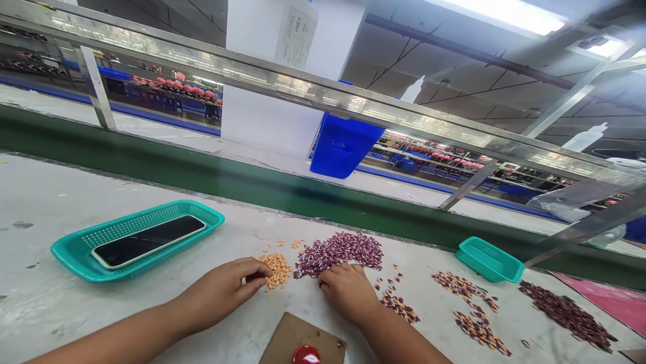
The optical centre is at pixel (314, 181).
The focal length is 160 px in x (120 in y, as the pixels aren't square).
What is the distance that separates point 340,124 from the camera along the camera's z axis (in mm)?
842

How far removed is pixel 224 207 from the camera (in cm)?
49.8

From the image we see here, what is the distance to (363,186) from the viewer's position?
1.026 m

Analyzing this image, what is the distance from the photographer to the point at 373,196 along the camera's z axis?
93.0cm

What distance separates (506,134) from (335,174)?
0.730 m

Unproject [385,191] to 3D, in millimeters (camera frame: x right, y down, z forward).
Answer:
(468, 85, 1061)

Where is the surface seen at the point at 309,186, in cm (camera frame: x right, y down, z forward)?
(-2.7, 3.5, 83.0)

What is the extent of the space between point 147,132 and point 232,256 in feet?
3.613

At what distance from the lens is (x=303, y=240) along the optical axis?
45.8 cm

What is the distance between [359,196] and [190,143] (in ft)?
3.400

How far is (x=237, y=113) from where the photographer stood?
1146 millimetres

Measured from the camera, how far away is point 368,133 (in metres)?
0.853

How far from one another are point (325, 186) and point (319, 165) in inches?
8.53

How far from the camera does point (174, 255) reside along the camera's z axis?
334 mm

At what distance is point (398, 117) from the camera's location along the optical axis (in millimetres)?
5273

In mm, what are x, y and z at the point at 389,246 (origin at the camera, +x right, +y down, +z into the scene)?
(251, 284, 535)

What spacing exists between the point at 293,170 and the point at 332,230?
553mm
